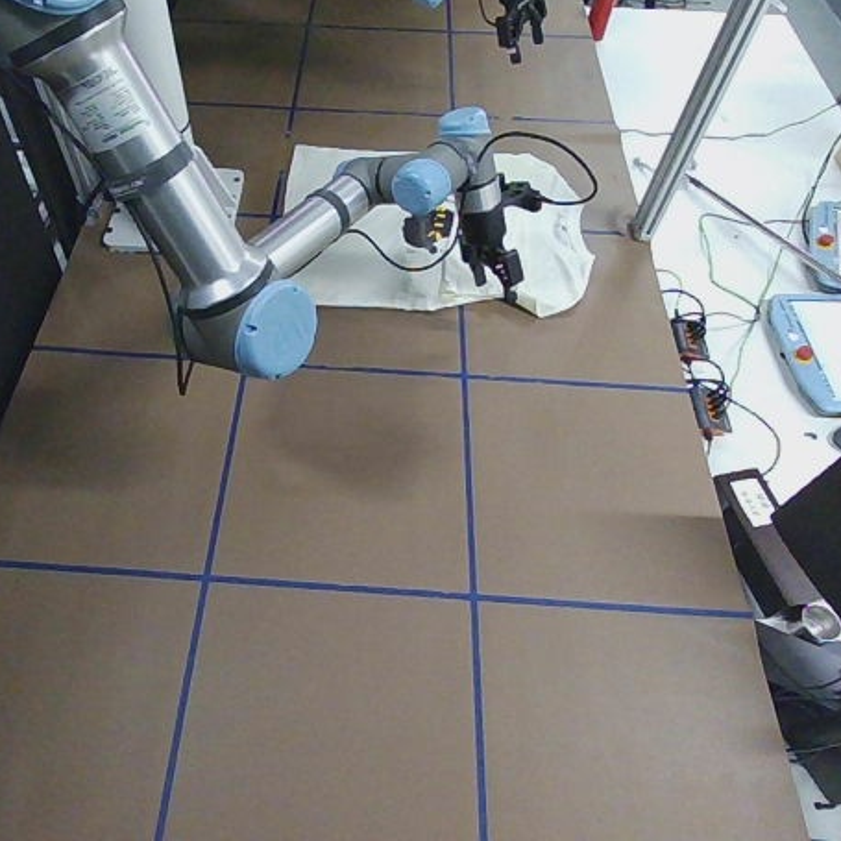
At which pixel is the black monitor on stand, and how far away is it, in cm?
(836, 573), 92.7 cm
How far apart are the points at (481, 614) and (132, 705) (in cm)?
50.1
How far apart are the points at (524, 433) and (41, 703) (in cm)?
83.5
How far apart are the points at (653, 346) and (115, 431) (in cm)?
98.5
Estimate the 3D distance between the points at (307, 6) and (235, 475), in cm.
154.3
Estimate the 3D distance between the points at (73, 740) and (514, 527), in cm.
69.0
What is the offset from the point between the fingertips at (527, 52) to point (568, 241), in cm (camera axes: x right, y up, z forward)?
8.1, -40.4, -1.6
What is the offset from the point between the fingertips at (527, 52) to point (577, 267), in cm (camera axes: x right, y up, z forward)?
8.5, -46.7, -6.1
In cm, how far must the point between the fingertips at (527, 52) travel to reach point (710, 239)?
60.5
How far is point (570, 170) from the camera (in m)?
1.575
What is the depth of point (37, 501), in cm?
109.0
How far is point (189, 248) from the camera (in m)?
0.716
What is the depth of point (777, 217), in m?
1.638
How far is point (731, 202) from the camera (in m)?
1.651
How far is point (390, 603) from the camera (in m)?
1.001
